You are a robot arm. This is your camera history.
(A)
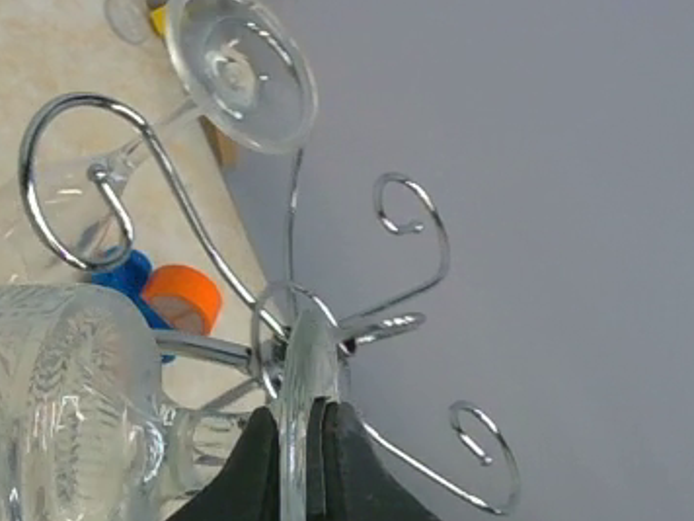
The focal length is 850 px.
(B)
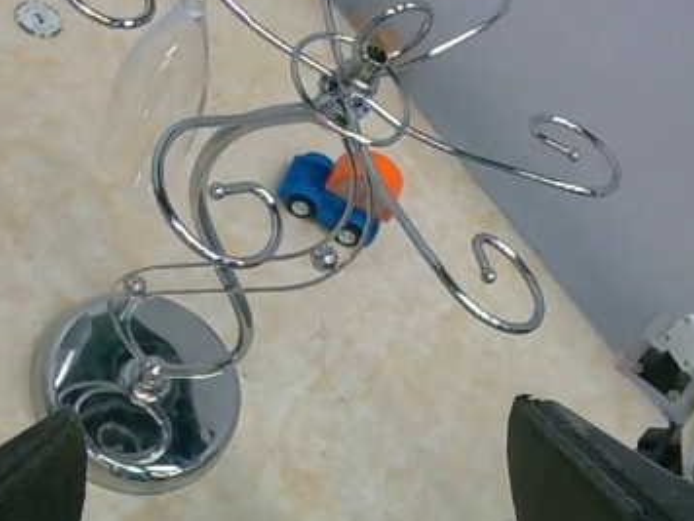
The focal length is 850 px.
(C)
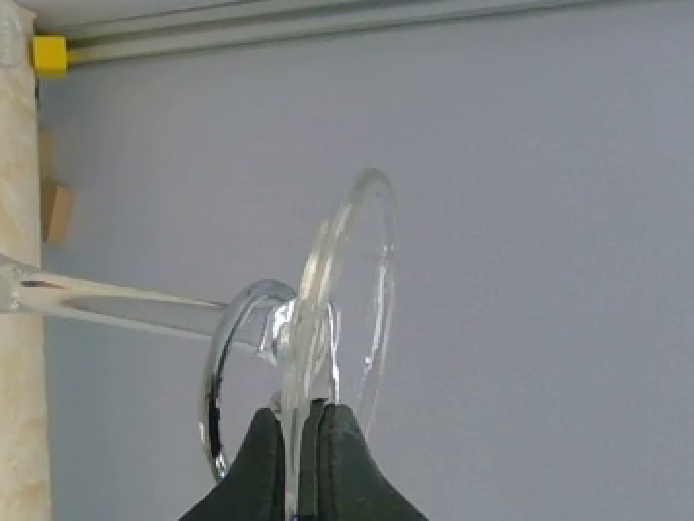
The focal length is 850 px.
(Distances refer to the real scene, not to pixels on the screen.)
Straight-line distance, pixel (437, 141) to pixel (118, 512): 42.3 cm.
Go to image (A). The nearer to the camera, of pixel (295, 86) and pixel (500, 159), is pixel (295, 86).
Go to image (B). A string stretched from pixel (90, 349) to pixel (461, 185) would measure 45.6 cm.
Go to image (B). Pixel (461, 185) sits 88.8 cm from the camera.
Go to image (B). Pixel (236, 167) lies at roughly 74.9 cm from the camera.
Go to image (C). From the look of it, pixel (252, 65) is 71.8 cm from the camera.
